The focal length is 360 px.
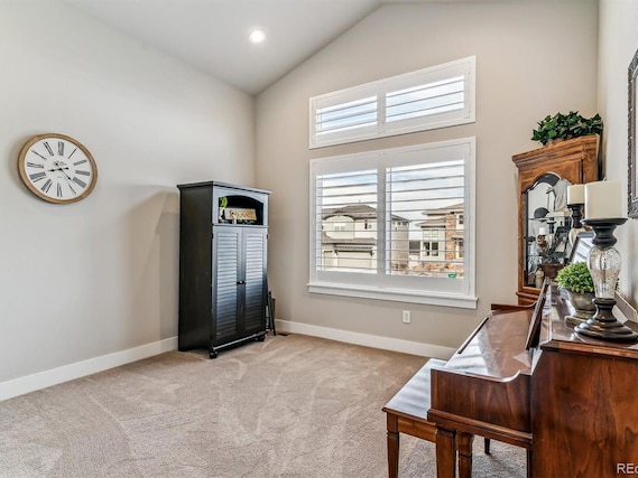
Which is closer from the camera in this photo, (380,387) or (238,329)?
(380,387)

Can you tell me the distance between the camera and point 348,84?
4.15m

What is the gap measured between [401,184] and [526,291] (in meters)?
1.59

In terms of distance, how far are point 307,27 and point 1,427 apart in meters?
4.31

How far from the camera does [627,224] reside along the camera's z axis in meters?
1.61

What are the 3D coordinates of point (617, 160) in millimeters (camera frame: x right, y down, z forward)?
(1677, -441, 1950)

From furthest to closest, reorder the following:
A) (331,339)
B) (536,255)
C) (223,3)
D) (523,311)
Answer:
(331,339), (223,3), (536,255), (523,311)

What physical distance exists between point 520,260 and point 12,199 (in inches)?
159

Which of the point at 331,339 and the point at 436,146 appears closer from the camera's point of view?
the point at 436,146

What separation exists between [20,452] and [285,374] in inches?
70.1

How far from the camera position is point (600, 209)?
106 centimetres

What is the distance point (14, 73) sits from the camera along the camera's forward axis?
2.82 metres

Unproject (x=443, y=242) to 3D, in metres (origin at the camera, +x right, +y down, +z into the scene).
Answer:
(1.24, 0.03, 3.52)

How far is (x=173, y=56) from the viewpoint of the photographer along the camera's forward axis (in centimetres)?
393

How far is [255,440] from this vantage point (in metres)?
2.17

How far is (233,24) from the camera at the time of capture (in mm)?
3680

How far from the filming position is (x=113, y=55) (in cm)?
345

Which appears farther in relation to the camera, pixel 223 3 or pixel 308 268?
pixel 308 268

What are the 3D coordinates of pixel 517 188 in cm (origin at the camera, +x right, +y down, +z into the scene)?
(178, -45, 314)

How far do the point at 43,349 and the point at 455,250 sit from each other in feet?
12.2

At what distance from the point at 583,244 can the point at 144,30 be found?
411 cm

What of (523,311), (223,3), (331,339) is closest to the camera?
(523,311)

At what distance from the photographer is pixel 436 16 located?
3.56 m
